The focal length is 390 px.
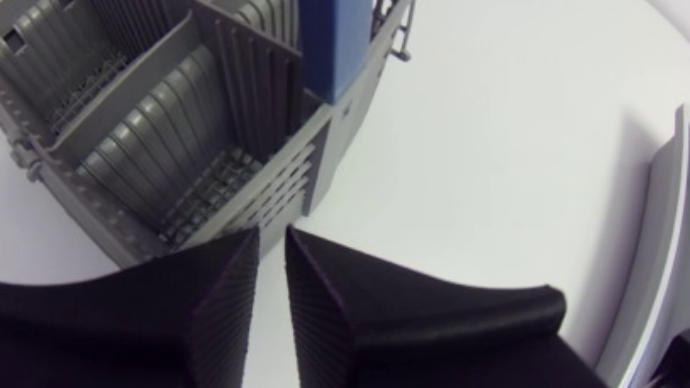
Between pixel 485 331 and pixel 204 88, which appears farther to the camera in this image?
pixel 204 88

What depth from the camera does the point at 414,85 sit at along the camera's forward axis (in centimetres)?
25.2

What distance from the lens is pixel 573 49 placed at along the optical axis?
294 millimetres

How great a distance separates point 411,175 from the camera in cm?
23.0

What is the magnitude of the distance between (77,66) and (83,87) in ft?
0.052

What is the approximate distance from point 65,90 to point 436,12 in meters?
0.287

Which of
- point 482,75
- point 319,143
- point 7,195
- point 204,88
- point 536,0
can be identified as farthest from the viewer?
point 536,0

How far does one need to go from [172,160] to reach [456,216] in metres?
0.162

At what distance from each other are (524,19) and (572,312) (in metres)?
0.245

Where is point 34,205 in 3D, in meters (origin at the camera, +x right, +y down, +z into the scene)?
(-0.192, 0.015, 0.185)

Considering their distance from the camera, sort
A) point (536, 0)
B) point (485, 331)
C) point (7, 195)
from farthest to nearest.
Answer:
1. point (536, 0)
2. point (7, 195)
3. point (485, 331)

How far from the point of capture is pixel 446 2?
0.287m

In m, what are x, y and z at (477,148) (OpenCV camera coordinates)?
(0.088, -0.027, 0.243)

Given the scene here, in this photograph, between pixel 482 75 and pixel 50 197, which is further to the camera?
pixel 482 75

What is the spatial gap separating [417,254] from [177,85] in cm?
15.3

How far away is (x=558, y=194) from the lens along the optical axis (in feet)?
0.791

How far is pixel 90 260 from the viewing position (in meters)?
0.184

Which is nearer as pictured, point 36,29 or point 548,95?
point 36,29

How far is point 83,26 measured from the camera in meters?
0.186

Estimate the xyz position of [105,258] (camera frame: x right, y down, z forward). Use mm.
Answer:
(-132, 41, 186)

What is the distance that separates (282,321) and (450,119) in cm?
16.2

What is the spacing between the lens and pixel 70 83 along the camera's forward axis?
20.3 centimetres

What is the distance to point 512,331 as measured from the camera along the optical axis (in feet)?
0.145
